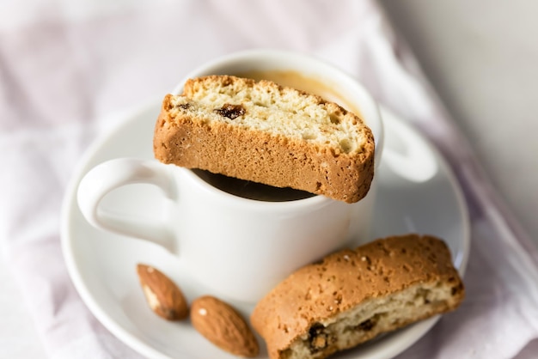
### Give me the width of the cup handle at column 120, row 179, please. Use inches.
Roughly 0.9 inches

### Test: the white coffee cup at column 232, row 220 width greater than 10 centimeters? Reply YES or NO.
NO

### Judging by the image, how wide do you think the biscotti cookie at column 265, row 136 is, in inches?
Roughly 1.1 inches

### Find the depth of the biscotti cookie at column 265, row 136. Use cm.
Roughly 30.5 centimeters

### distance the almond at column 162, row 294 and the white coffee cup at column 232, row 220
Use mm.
Roughly 38 millimeters

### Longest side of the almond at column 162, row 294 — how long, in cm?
Roughly 2.1 centimeters

